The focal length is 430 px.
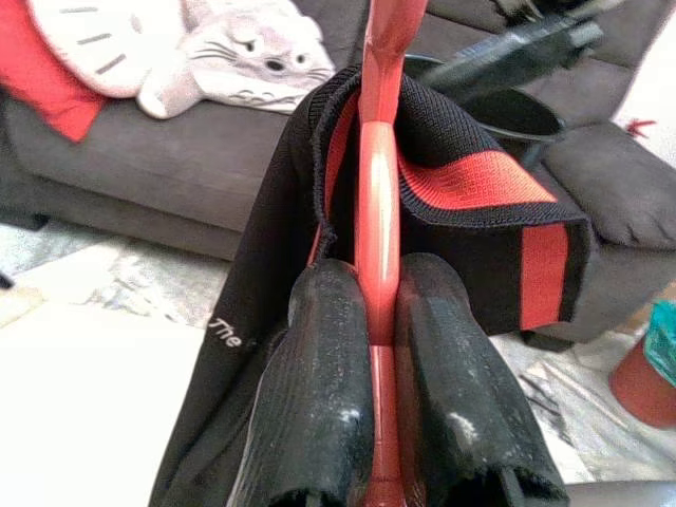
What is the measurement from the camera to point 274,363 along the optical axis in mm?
65

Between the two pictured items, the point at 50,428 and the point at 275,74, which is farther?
the point at 275,74

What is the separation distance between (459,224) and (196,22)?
1158mm

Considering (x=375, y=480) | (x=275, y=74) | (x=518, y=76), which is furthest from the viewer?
(x=275, y=74)

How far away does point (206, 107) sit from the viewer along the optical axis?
0.980 m

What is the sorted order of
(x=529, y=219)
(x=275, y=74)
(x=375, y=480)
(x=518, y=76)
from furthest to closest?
(x=275, y=74) → (x=518, y=76) → (x=529, y=219) → (x=375, y=480)

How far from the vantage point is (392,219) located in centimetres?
8.9

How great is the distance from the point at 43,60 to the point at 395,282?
99.1 cm

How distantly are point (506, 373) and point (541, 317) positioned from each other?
0.194ft

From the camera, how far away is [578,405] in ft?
3.651

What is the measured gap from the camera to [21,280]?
97.1 centimetres

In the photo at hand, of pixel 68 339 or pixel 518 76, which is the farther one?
pixel 68 339

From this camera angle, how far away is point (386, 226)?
88 millimetres

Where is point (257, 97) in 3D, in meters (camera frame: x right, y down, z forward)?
(-0.203, -0.373, 1.013)

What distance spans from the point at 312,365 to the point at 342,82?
0.079 m

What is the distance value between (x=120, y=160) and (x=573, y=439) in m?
1.228

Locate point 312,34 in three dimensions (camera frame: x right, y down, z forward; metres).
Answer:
(-0.071, -0.519, 1.000)

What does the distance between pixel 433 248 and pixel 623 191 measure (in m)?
1.099

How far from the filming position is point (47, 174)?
0.931 metres

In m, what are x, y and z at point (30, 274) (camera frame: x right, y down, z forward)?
(-0.733, 0.048, 0.988)

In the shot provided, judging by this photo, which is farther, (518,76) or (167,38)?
(167,38)

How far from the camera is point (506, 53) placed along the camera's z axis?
0.593ft

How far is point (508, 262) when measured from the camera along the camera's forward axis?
0.350 ft
